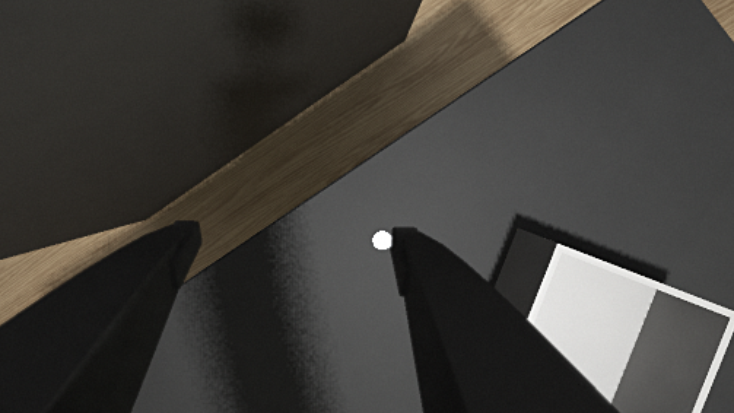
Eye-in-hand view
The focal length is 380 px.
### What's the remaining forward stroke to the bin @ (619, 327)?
7.1 inches more.

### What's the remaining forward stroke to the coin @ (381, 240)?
9.0 inches more.

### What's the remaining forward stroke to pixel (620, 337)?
6.9 inches more.

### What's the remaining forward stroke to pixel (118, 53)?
13.2 inches more.

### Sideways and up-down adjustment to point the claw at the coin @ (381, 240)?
2.6 inches right and 7.1 inches down should do it.

